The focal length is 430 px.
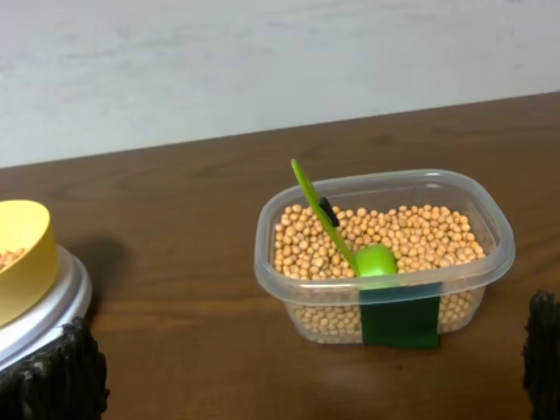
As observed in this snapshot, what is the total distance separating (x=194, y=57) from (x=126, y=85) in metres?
0.104

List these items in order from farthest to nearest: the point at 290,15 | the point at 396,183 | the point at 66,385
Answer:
the point at 290,15 > the point at 396,183 > the point at 66,385

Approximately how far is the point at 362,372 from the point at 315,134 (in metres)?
0.368

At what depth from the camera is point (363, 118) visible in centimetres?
59.1

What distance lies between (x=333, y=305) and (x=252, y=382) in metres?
0.083

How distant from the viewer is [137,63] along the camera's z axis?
0.563 meters

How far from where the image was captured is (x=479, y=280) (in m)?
0.227

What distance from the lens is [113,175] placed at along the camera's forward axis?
57.0 centimetres

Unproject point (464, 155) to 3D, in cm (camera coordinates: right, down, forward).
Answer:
(20.7, -6.1, 46.4)

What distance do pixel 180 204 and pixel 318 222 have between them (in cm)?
21.8

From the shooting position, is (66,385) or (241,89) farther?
(241,89)

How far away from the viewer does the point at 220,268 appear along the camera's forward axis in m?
0.375

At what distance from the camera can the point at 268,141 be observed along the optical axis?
0.581 metres

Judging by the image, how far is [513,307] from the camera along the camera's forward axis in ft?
0.942

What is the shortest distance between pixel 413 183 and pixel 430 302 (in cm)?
10.7

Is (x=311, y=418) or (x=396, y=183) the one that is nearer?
(x=311, y=418)

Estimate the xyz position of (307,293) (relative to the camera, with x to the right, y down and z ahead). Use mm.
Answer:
(16, 47, 240)

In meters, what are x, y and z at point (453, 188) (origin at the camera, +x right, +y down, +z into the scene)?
(0.126, -0.016, 0.303)

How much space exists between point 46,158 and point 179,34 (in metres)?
0.282

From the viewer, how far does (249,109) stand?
594 mm

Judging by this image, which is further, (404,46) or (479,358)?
(404,46)

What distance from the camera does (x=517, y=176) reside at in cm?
41.4

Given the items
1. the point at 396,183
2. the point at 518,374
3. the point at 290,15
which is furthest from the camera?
the point at 290,15
